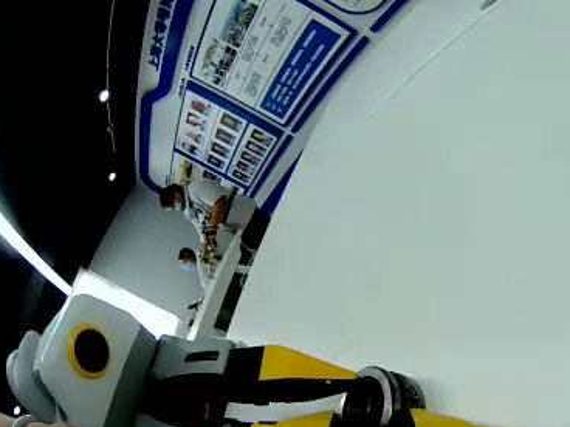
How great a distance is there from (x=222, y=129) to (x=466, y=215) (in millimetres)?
3257

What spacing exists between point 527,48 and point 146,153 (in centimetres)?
439.0

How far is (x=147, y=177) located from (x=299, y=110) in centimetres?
272.7

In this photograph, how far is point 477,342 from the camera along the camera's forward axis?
10.3 cm

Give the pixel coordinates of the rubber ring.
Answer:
(361,421)

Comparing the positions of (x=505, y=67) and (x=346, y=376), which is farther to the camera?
(x=505, y=67)

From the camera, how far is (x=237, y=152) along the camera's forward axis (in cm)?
340.1

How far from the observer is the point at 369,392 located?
11.8cm

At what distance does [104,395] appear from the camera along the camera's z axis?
12.9 cm

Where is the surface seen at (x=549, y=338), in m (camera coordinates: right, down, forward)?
(0.083, 0.039, 0.074)

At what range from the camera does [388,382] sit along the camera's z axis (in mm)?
111

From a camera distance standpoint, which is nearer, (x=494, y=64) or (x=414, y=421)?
(x=414, y=421)

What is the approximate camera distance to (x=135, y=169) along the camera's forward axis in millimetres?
4398

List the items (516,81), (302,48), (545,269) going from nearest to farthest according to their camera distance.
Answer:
(545,269), (516,81), (302,48)

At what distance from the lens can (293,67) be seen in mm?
2386

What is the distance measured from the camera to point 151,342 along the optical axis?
0.573 feet

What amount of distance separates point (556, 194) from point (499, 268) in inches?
1.60

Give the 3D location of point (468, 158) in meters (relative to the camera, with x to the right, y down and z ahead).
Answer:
(0.108, -0.036, 0.174)
